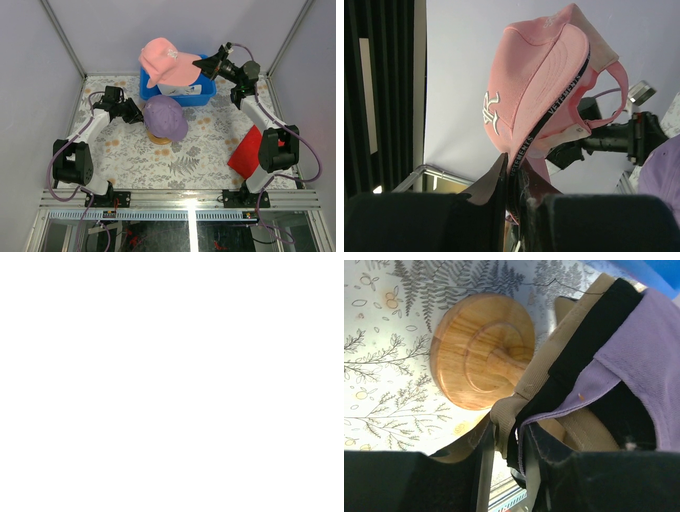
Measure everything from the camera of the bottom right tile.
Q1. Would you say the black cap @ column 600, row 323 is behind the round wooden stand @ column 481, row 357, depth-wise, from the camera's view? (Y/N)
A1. N

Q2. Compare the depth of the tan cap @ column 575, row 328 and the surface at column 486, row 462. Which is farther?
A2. the tan cap @ column 575, row 328

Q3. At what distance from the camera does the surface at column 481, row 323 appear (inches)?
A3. 9.1in

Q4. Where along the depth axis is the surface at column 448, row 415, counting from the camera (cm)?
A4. 28.3cm

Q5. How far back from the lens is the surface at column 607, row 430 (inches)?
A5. 5.2in

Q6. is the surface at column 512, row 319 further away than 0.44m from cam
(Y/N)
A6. N

